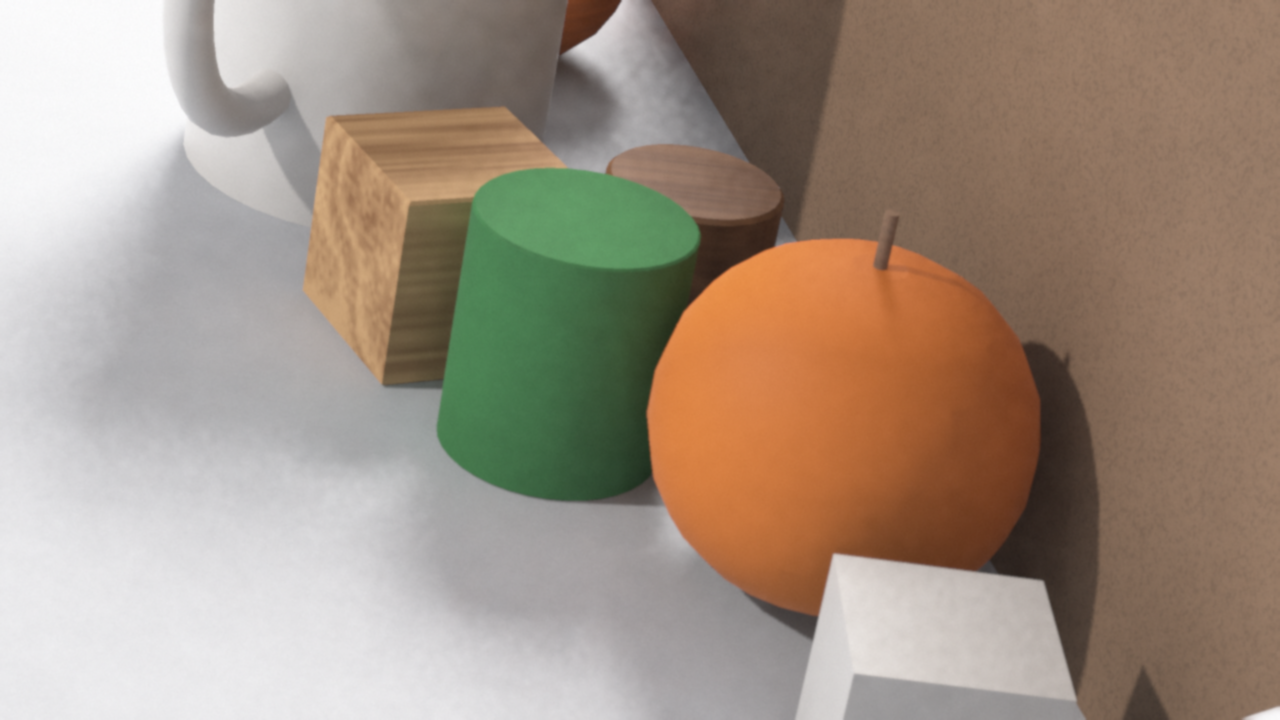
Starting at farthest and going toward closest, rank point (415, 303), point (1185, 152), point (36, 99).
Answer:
point (36, 99), point (415, 303), point (1185, 152)

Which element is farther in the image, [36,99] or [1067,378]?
[36,99]

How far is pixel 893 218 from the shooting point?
52.6cm

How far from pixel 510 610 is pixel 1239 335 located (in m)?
0.132

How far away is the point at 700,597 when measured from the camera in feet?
1.798

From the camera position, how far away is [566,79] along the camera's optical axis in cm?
74.5

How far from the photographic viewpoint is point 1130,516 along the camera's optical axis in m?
0.521

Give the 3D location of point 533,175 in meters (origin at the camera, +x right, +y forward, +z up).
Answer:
(-0.019, 0.577, 0.034)

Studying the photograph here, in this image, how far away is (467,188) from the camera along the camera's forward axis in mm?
588

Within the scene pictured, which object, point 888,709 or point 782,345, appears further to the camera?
point 782,345

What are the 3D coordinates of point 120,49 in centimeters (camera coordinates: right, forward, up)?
(-11.8, 71.6, 7.0)

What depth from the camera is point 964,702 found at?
473 mm

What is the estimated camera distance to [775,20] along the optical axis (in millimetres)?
706

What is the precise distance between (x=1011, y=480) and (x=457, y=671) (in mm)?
98

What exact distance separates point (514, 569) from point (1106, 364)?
107 mm

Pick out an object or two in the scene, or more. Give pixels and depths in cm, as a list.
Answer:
- cylinder [563,331]: 55.3 cm

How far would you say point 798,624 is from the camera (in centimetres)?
54.6

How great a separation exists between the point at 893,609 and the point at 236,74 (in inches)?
8.75
